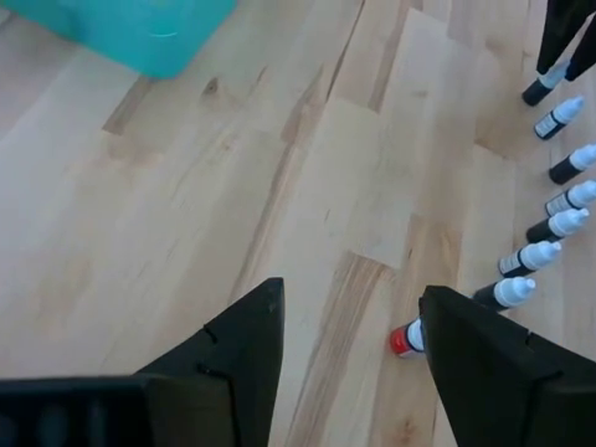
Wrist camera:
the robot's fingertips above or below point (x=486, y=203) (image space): below
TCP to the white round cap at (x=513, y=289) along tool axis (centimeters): 12
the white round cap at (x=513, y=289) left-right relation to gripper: right
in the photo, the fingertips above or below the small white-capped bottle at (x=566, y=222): below
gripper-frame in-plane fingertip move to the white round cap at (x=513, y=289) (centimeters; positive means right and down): (11, 7)
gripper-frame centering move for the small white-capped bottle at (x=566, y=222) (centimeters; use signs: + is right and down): (17, 4)
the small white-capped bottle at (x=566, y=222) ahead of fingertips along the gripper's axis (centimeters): 18
